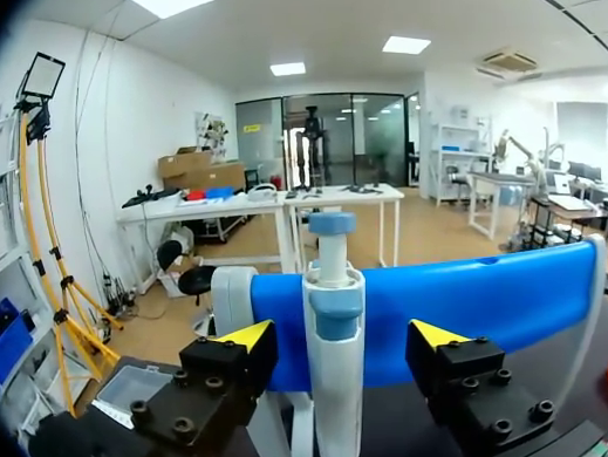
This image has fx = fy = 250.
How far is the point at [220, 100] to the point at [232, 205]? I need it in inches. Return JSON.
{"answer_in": 155.6}
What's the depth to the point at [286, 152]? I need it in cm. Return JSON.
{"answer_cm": 556.5}
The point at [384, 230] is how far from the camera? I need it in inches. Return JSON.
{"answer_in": 119.0}
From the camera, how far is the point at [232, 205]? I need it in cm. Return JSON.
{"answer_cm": 163.8}
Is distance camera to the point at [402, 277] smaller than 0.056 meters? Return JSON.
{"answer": false}
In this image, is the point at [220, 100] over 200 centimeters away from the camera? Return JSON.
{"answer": true}
